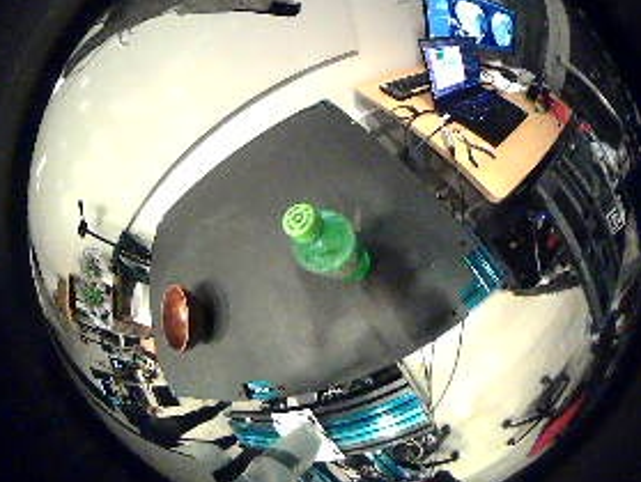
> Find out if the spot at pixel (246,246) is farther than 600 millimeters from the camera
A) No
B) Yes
A)
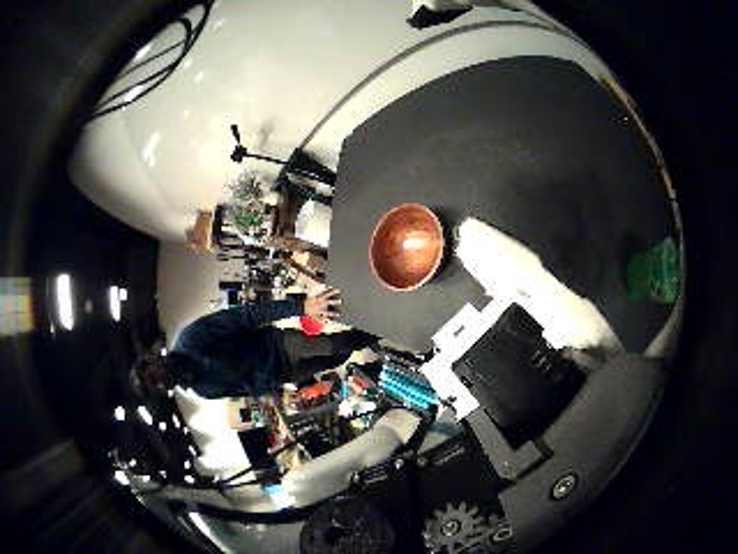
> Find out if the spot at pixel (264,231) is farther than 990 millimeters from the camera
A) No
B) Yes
B)
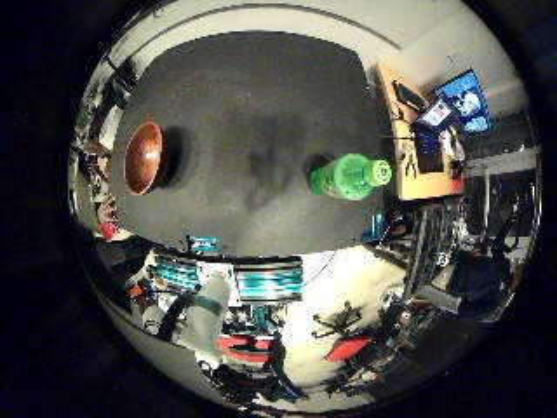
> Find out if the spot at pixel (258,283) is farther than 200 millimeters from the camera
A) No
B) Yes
B)
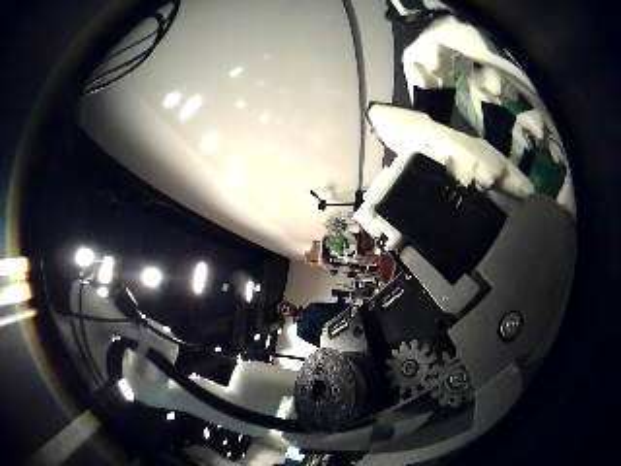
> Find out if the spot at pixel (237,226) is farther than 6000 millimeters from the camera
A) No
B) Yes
A)
